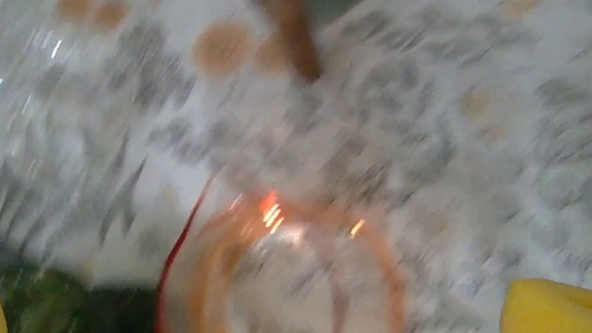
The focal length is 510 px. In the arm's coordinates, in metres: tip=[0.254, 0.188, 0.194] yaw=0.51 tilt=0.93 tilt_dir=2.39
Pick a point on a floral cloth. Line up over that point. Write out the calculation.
Floral cloth: pixel (52, 50)
Spot straight below the gripper: (387, 328)
Error right in the image: about -0.233 m
Error up in the image: about 0.208 m
Image right, in the arm's axes = (cos(yaw), sin(yaw)) = (cos(0.51), sin(0.51)) = (0.873, 0.488)
Image up, in the arm's axes = (-sin(yaw), cos(yaw)) = (-0.488, 0.873)
Move = error right * image right + error up * image up = -0.233 * (0.873, 0.488) + 0.208 * (-0.488, 0.873) = (-0.305, 0.068) m
Target = tip + move = (0.254, 0.188) + (-0.305, 0.068) = (-0.051, 0.256) m
Length of the move = sqrt((-0.305)^2 + 0.068^2) = 0.312 m
Already lined up (within 0.02 m)? 0.312 >= 0.02, so no
